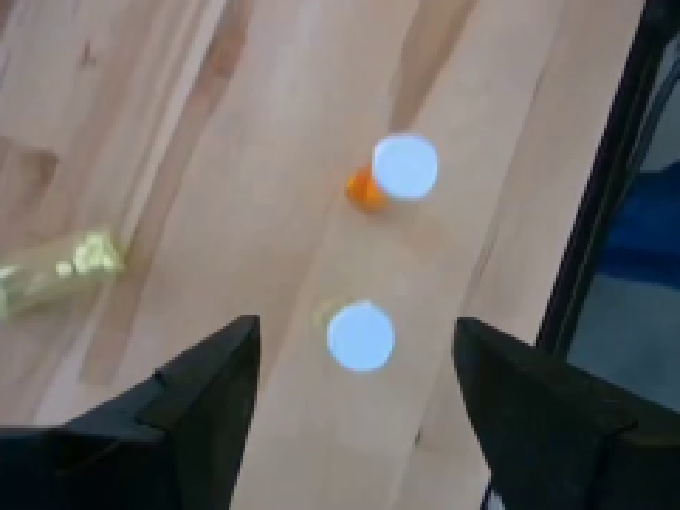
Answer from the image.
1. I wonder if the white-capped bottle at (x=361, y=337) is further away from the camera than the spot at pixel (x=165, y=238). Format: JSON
{"answer": false}
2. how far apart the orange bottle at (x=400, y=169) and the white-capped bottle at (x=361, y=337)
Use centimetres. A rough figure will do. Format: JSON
{"answer_cm": 7}
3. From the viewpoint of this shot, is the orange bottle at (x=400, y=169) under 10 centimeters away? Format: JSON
{"answer": false}
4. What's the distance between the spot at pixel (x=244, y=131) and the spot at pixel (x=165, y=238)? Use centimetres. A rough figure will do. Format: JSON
{"answer_cm": 7}
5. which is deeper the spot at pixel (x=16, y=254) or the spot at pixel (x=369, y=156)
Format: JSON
{"answer": "spot at pixel (x=369, y=156)"}
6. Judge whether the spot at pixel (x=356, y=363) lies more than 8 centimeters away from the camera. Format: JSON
{"answer": true}
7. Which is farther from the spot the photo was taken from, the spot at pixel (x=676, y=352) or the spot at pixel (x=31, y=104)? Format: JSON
{"answer": "spot at pixel (x=676, y=352)"}
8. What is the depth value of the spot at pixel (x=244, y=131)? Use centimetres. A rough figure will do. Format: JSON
{"answer_cm": 24}
